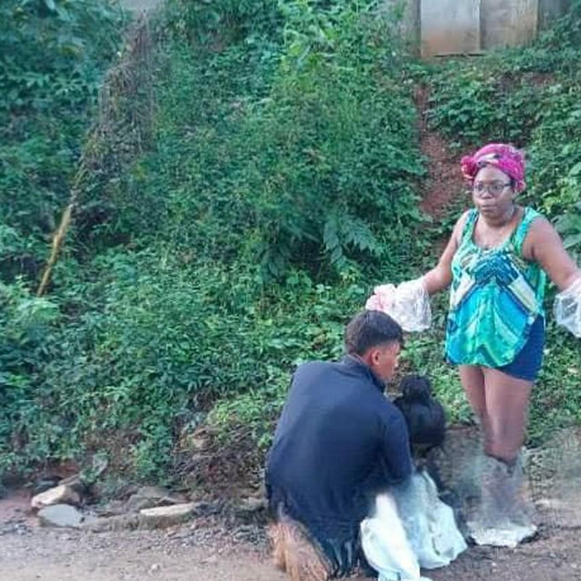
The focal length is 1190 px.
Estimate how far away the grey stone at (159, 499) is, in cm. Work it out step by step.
Edge pixels: (125, 506), (182, 495)
Actual size ≈ 29.3 cm
Apparent size = sqrt((182 - 125)^2 + (506 - 495)^2) = 58 px
Depth = focal length * actual size / apparent size = 1190 * 29.3 / 58 = 601.2 cm
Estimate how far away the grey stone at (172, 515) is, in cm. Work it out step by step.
Edge pixels: (138, 520), (196, 512)
Actual size ≈ 28.6 cm
Apparent size = sqrt((196 - 138)^2 + (520 - 512)^2) = 59 px
Depth = focal length * actual size / apparent size = 1190 * 28.6 / 59 = 576.8 cm
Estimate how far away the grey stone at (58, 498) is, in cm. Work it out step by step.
Edge pixels: (30, 501), (80, 495)
Actual size ≈ 26.2 cm
Apparent size = sqrt((80 - 30)^2 + (501 - 495)^2) = 50 px
Depth = focal length * actual size / apparent size = 1190 * 26.2 / 50 = 623.6 cm
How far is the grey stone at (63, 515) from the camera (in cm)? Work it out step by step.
Edge pixels: (36, 515), (83, 517)
Actual size ≈ 23.8 cm
Apparent size = sqrt((83 - 36)^2 + (517 - 515)^2) = 47 px
Depth = focal length * actual size / apparent size = 1190 * 23.8 / 47 = 602.6 cm
